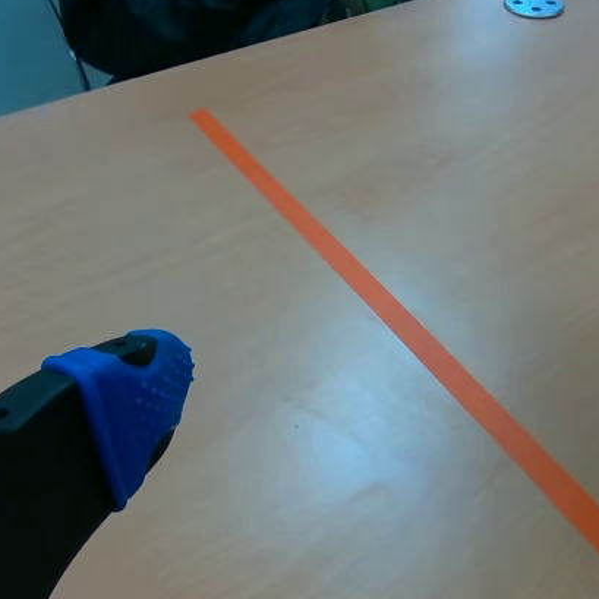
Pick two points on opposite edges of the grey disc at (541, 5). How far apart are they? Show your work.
Actual size ≈ 7.0 cm
Edges: (506, 5), (563, 5)
Apparent size = 563 - 506 = 57 px
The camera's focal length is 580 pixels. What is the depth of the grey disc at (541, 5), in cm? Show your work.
Distance = focal length × actual size / apparent size = 580 × 7.0 / 57 = 71.2 cm
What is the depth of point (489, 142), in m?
0.51
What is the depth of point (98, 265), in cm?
41.0
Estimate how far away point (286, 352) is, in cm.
36.8
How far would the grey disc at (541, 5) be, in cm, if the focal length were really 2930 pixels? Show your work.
Distance = focal length × actual size / apparent size = 2930 × 7.0 / 57 = 359.8 cm
